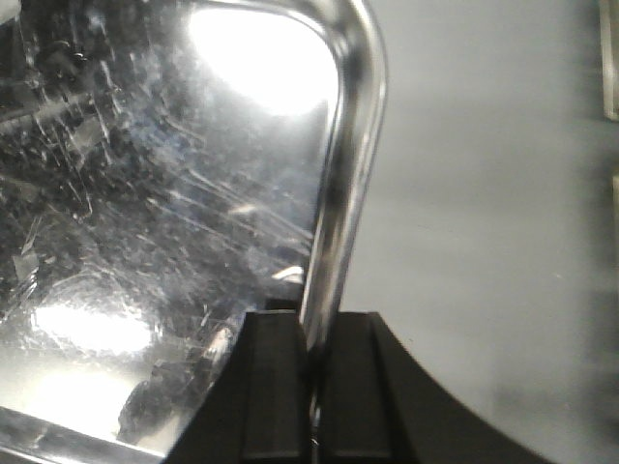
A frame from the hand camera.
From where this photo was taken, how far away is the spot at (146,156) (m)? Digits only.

0.145

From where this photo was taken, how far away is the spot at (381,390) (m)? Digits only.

0.085

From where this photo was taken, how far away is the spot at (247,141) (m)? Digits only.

0.141

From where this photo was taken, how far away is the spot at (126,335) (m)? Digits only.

0.147

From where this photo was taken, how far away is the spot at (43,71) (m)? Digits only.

0.150

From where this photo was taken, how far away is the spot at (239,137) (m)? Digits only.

0.141

